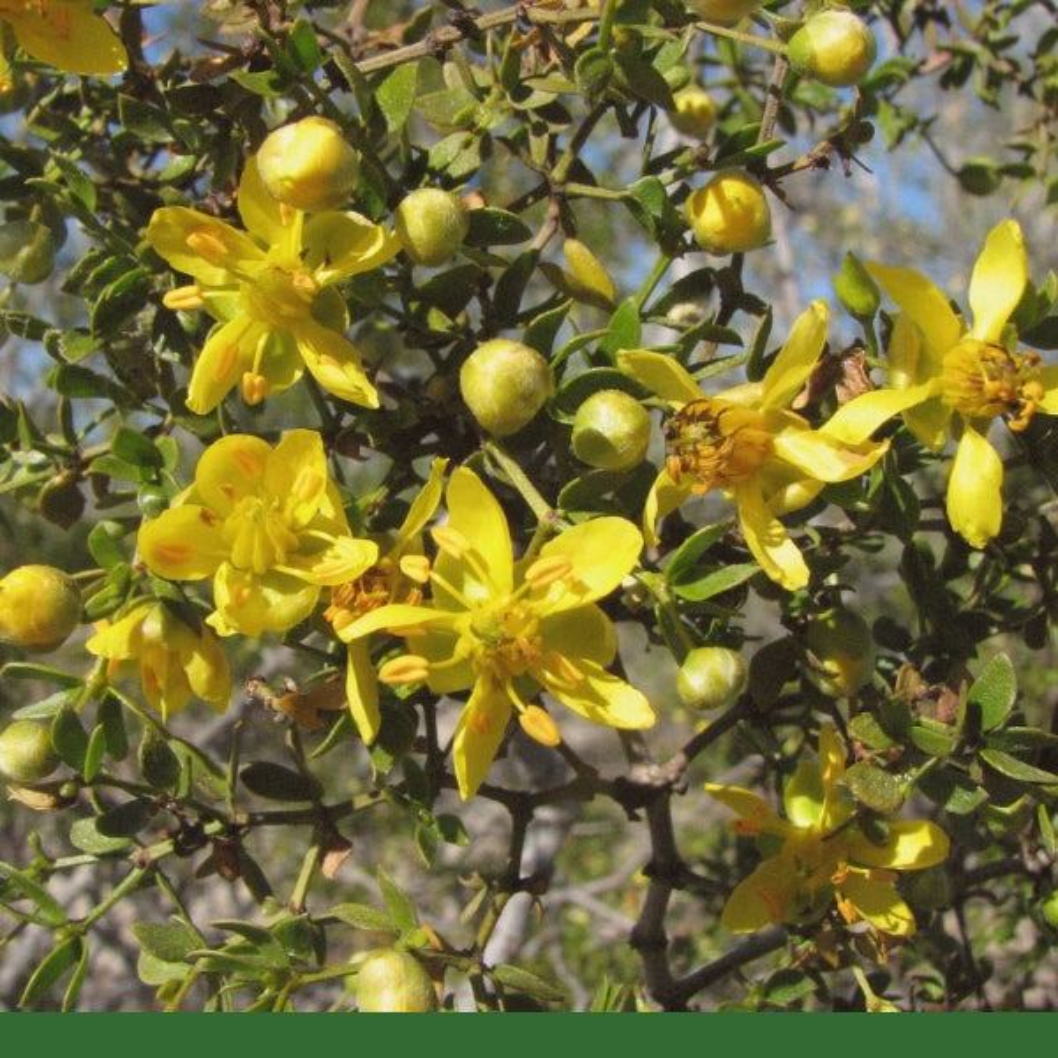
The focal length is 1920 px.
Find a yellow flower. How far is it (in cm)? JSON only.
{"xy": [512, 626], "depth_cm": 13.5}
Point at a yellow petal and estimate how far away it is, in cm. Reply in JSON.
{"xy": [480, 538], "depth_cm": 13.6}
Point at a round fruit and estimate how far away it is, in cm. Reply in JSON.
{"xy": [309, 164], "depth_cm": 12.9}
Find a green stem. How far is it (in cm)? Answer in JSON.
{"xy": [521, 482], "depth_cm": 13.5}
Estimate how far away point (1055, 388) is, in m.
0.14
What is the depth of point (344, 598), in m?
0.14
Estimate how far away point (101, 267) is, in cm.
14.2
